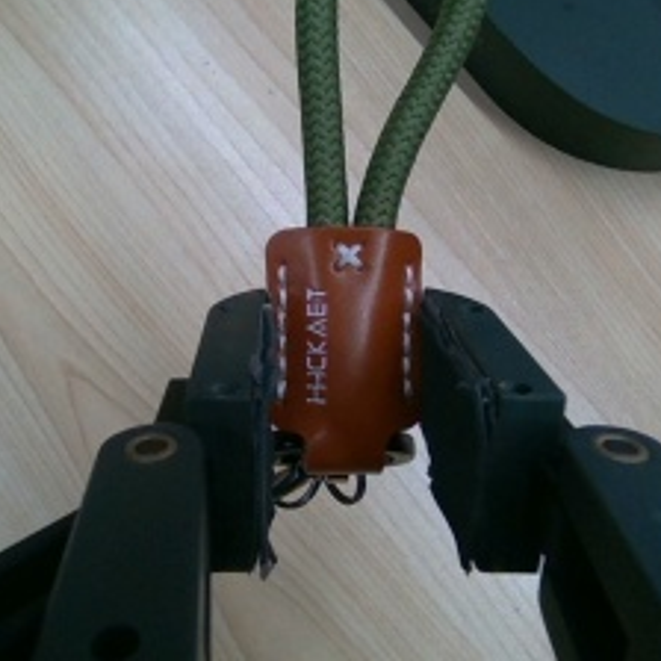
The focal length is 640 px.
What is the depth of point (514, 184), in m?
0.236
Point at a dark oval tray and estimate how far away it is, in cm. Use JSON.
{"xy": [650, 54], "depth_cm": 24.7}
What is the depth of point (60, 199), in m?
0.225
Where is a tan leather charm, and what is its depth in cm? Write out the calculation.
Location: (340, 270)
Endpoints: (343, 228), (343, 473)
Size in the image = 473 − 228 = 245 px
Physical size ≈ 3.2 cm
Depth = focal length × physical size / size in the image = 640 × 3.2 / 245 = 8.4 cm
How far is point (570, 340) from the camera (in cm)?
22.7
